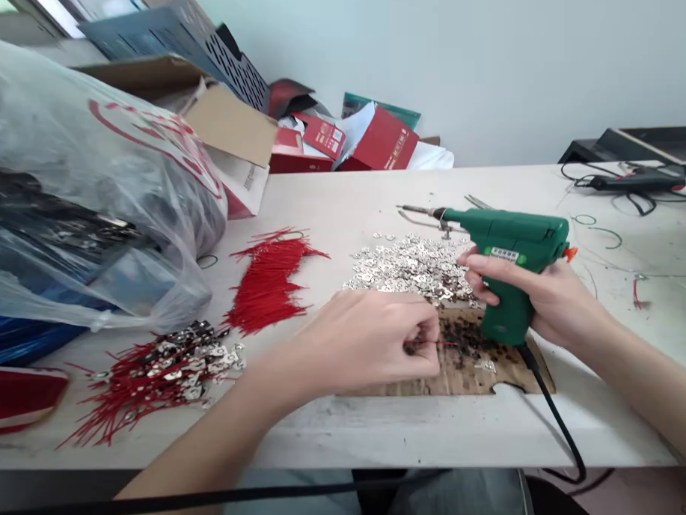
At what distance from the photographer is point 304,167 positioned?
2.888ft

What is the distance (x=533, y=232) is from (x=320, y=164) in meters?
0.863

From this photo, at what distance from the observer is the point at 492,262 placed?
171mm

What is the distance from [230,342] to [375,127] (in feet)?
3.253

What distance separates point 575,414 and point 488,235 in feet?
0.720

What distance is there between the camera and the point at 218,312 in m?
0.331

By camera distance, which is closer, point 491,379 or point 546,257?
point 546,257

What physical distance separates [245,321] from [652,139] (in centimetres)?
125.7

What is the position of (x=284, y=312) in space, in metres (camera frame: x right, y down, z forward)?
(-0.067, 0.089, 0.308)

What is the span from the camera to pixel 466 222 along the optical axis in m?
0.212

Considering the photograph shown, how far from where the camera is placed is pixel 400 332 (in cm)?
15.6

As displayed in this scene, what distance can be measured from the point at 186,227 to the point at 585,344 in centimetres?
36.2

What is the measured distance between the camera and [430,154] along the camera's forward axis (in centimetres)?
99.1

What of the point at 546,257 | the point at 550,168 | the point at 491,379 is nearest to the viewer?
the point at 546,257

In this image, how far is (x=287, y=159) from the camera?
829mm

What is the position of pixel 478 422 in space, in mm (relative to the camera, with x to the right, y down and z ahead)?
(119, 194, 189)

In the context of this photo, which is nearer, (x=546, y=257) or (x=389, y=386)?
(x=546, y=257)

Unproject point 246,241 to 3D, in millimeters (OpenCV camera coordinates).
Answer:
(-148, -33, 422)

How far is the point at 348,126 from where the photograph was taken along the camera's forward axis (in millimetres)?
1006

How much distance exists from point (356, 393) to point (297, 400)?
0.093m

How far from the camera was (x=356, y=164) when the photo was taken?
1.210 metres

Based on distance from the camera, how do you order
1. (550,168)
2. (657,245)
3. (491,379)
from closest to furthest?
(491,379) → (657,245) → (550,168)
